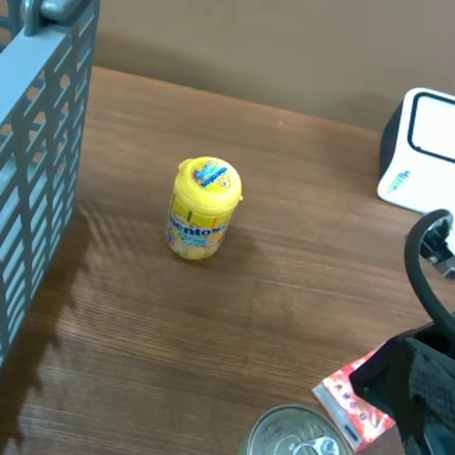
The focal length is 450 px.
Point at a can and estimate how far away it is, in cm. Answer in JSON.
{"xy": [205, 201], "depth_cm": 37.1}
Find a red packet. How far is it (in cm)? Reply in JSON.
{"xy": [363, 422], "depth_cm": 33.1}
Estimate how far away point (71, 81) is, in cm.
26.3
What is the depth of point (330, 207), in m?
0.51
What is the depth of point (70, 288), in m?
0.40
